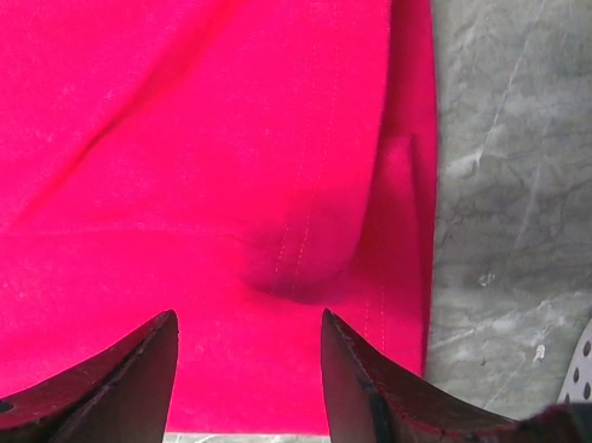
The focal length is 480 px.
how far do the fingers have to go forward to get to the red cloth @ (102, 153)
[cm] 6.1 cm
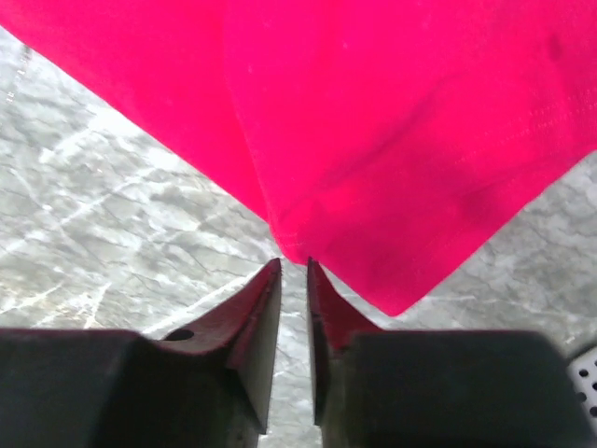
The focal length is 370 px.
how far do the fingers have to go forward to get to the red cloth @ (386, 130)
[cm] 5.0 cm
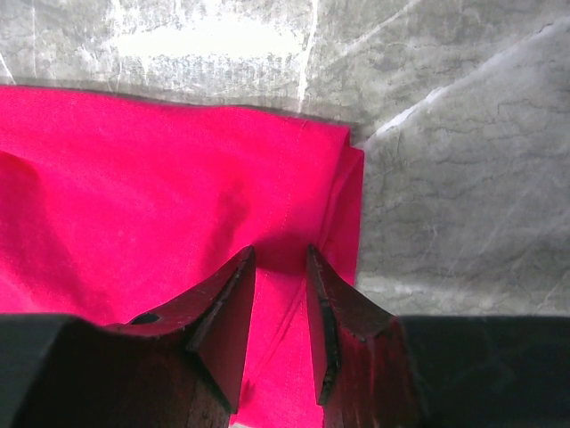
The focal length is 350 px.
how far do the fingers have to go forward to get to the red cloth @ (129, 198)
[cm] 2.3 cm
